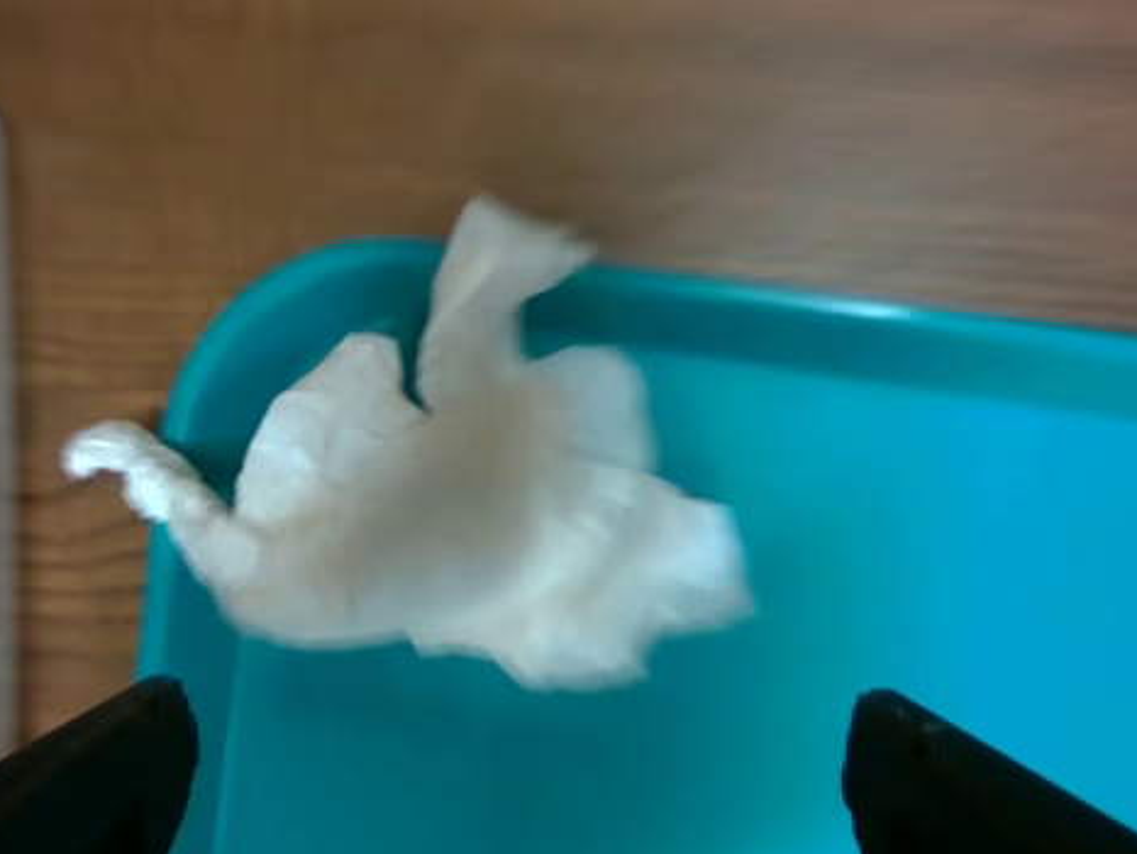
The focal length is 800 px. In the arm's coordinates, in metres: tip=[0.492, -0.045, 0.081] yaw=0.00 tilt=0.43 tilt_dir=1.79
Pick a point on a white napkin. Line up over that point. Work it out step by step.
White napkin: at (462, 525)
Spot straight below the gripper: (545, 604)
Error right in the image ≈ -0.014 m
Error up in the image ≈ 0.017 m
Image right, in the arm's axes = (cos(yaw), sin(yaw)) = (cos(0.00), sin(0.00)) = (1.000, 0.000)
Image up, in the arm's axes = (-sin(yaw), cos(yaw)) = (0.000, 1.000)
Move = error right · image right + error up · image up = -0.014 · (1.000, 0.000) + 0.017 · (0.000, 1.000) = (-0.014, 0.017) m
Target = tip + move = (0.492, -0.045) + (-0.014, 0.017) = (0.478, -0.028) m
Length of the move = √((-0.014)² + 0.017²) = 0.022 m
Lined up before moving (within 0.02 m)? 0.022 ≥ 0.02, so no
